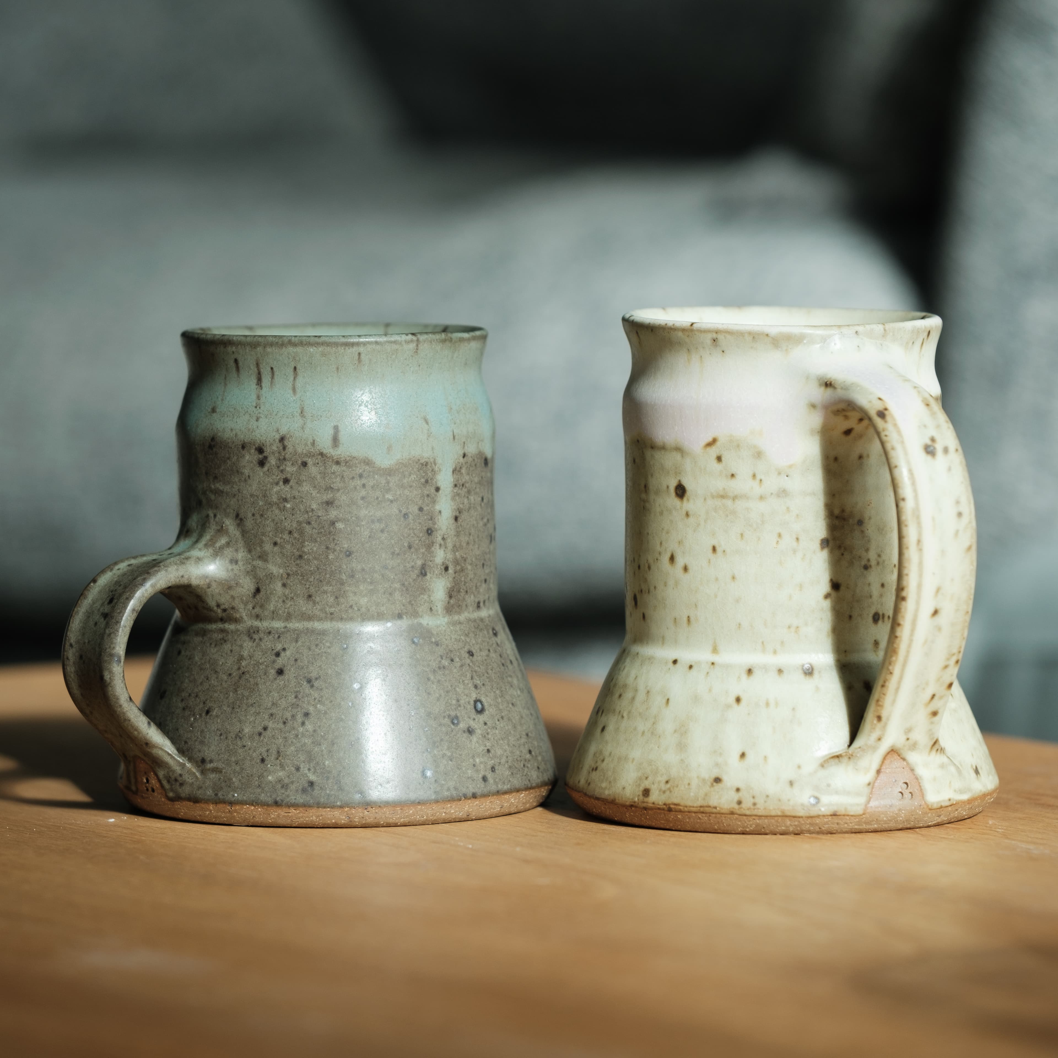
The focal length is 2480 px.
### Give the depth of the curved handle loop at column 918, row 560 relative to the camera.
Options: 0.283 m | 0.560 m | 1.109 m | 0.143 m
0.560 m

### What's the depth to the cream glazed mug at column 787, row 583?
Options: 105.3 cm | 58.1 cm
58.1 cm

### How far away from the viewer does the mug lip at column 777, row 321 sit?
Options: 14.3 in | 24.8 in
24.8 in

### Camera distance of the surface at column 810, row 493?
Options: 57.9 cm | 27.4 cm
57.9 cm

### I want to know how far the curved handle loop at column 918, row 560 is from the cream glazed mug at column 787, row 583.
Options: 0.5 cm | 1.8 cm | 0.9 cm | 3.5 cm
3.5 cm

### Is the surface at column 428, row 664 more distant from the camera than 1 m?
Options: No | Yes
No

